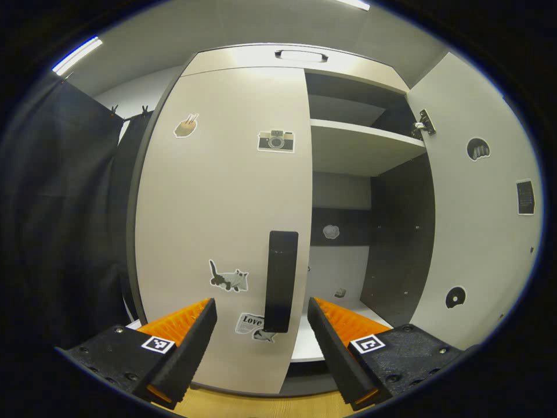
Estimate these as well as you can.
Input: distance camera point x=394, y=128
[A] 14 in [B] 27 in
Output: A
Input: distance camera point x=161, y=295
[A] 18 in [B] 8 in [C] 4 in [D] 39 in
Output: B
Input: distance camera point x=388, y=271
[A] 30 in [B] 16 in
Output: B
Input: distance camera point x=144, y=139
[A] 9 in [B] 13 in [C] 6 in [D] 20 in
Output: A
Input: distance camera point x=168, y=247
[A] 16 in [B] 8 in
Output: B
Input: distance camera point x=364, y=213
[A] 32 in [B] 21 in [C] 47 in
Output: B
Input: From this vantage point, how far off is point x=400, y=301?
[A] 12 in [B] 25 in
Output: A
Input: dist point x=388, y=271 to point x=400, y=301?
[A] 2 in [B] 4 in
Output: B
